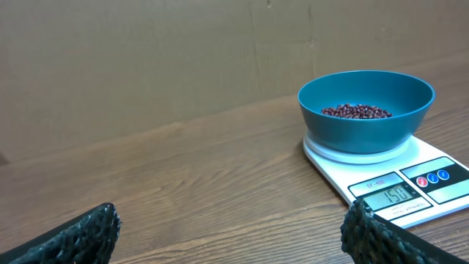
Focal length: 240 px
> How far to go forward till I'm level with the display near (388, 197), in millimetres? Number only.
142
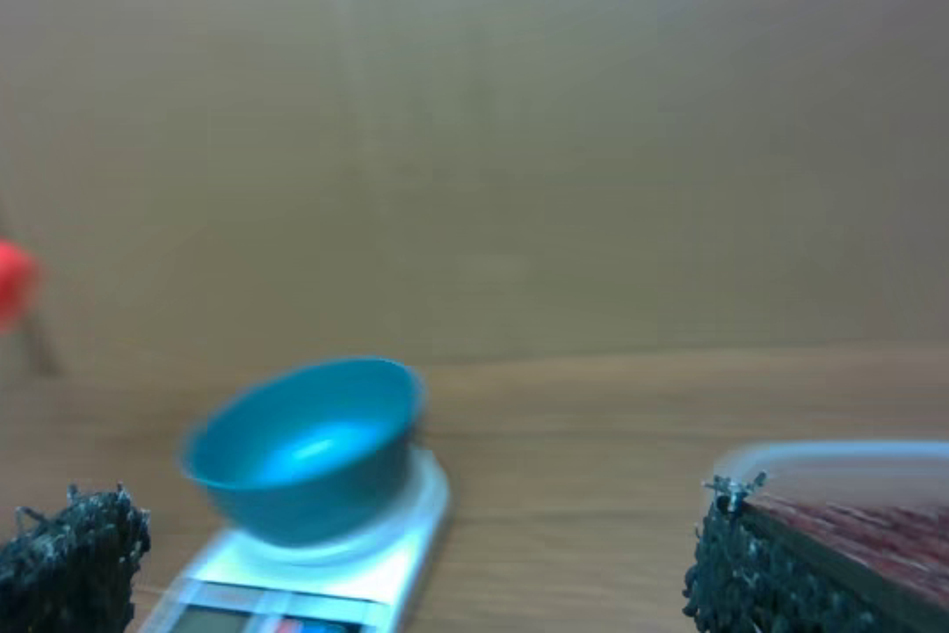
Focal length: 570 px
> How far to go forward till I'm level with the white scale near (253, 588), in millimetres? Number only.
186
